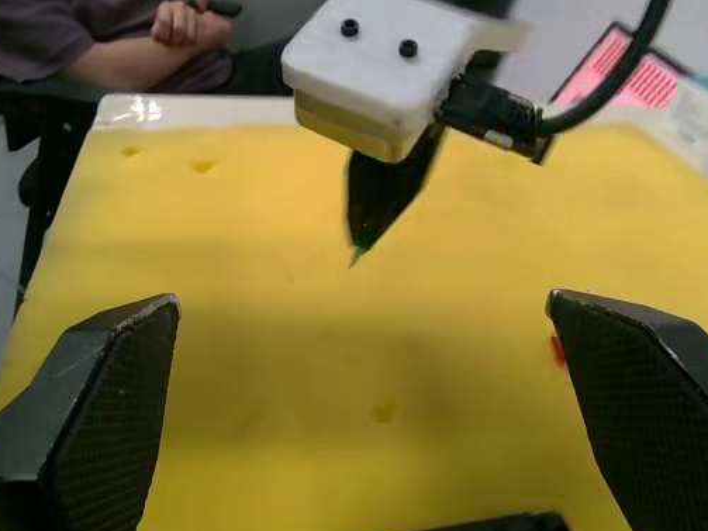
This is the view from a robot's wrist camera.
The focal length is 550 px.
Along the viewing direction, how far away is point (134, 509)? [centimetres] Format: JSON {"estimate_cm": 7.5}
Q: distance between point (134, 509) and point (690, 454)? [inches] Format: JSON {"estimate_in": 2.9}
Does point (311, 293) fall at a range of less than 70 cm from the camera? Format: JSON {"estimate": true}
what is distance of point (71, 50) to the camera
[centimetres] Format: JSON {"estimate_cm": 85.8}
